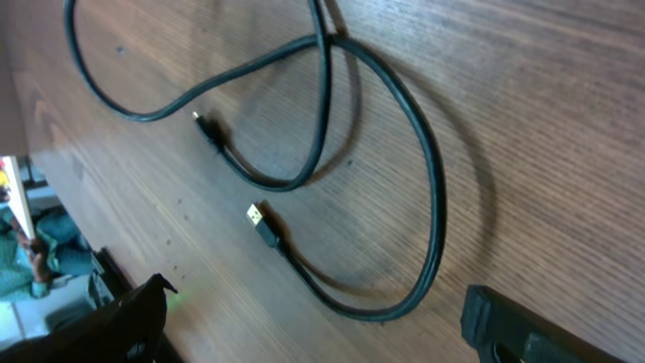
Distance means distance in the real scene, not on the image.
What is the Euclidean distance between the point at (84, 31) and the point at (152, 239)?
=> 23.9 cm.
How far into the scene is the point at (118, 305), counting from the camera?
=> 7.5 cm.
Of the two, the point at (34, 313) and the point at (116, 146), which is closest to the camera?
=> The point at (116, 146).
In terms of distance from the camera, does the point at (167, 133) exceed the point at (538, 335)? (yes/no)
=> Yes.
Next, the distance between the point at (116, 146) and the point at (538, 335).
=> 41.9 cm.
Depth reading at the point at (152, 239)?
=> 37.4 cm.
